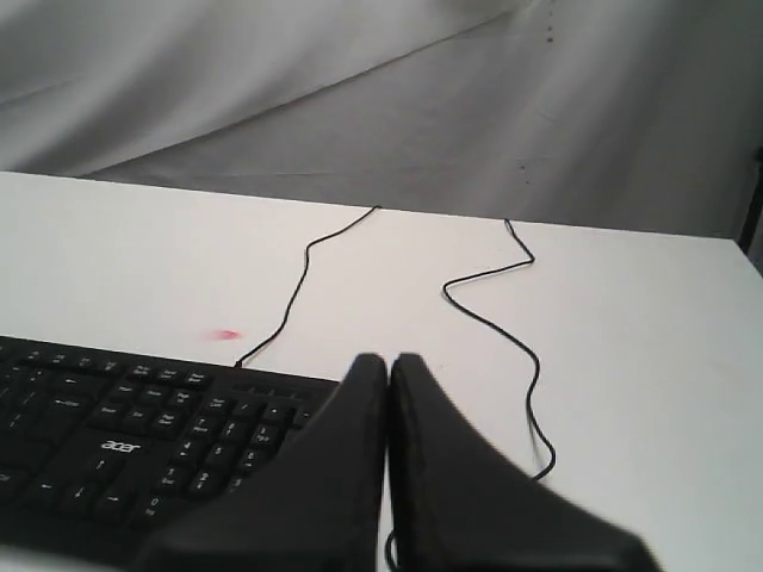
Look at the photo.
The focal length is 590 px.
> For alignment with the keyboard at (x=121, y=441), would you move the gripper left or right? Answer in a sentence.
The side of the gripper that the keyboard at (x=121, y=441) is on is the left.
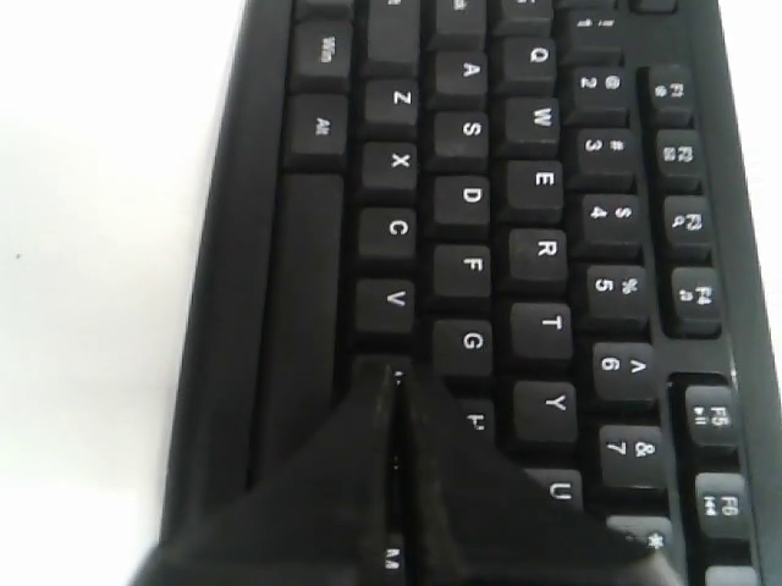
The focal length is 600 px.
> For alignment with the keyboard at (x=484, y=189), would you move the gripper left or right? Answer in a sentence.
The side of the gripper that the keyboard at (x=484, y=189) is on is the right.
